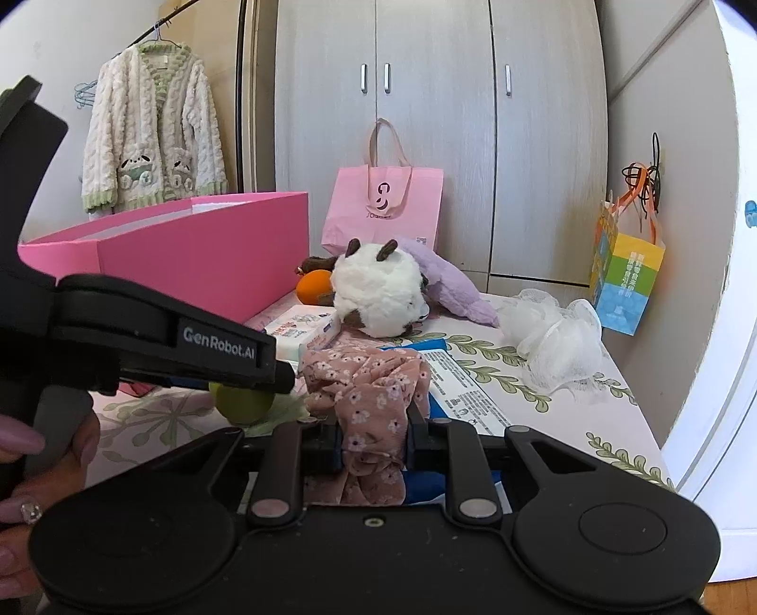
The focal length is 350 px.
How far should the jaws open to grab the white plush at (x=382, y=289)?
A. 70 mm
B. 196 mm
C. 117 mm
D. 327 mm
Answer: A
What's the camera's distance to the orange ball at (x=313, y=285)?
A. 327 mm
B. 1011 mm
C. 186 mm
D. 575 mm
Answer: A
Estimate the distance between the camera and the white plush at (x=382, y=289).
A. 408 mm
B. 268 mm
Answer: B
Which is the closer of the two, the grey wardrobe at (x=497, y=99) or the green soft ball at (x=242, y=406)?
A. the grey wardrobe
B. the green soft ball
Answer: B
